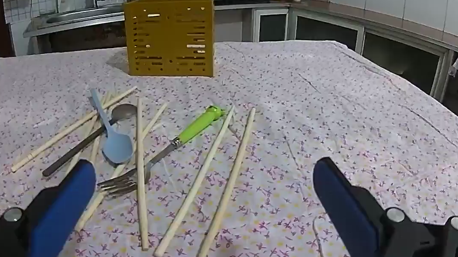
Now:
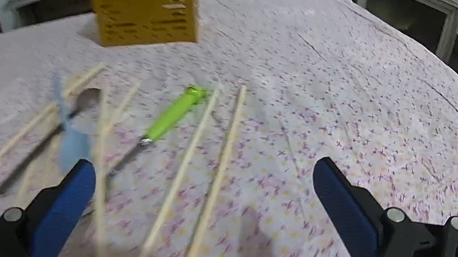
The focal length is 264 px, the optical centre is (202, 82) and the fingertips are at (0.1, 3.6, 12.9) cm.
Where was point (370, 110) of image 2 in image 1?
[355, 127]
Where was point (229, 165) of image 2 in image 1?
[244, 160]
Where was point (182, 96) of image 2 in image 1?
[204, 114]
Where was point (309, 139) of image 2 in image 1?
[305, 145]
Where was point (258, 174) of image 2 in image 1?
[267, 166]
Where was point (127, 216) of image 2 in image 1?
[164, 193]
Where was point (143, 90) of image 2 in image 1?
[171, 109]
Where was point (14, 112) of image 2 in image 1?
[51, 118]
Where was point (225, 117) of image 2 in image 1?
[239, 129]
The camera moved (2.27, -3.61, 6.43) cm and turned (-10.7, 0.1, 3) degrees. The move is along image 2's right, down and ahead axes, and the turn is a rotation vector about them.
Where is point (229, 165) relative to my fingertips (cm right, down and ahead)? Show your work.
Match in image 1: (244, 160)
Lens distortion: small
Without the rotation = (244, 160) rotated by (10.7, -0.1, -3) degrees = (245, 106)
Shift in y = 106 - 165 = -59 px
Pixels from centre = 106 - 82 = 24 px
Depth = (focal length · move down - pixels from centre · move ahead) / shift = (264 · (-3.61) - 24 · 6.43) / (-59) = (-953.04 - 154.32) / (-59) = -1107.36 / (-59) = 18.8 cm
Right of the camera ≈ 2.0 cm
Down from the camera ≈ 6.1 cm
Offset = (right, down, depth) - fingertips = (2.0, 6.1, 18.8) - (0.1, 3.6, 12.9) = (1.9, 2.5, 5.9) cm
Would the fingertips close on that exact spot? no
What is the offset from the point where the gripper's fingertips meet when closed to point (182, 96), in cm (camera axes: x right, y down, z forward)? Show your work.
Match in image 1: (204, 114)
Lens distortion: small
Without the rotation = (204, 114) rotated by (10.7, -0.1, -3) degrees = (204, 64)
Shift in y = 64 - 96 = -32 px
Pixels from centre = 64 - 82 = -18 px
Depth = (focal length · move down - pixels from centre · move ahead) / shift = (264 · (-3.61) - (-18) · 6.43) / (-32) = (-953.04 - (-115.74)) / (-32) = -837.3 / (-32) = 26.2 cm
Right of the camera = (x - centre x) · depth / focal length = (182 - 202) · 26.2 / 264 = -2.0 cm
Down from the camera = (y - centre y) · depth / focal length = (96 - 82) · 26.2 / 264 = 1.4 cm
Offset = (right, down, depth) - fingertips = (-2.0, 1.4, 26.2) - (0.1, 3.6, 12.9) = (-2.1, -2.2, 13.3) cm
Would the fingertips close on that exact spot? no
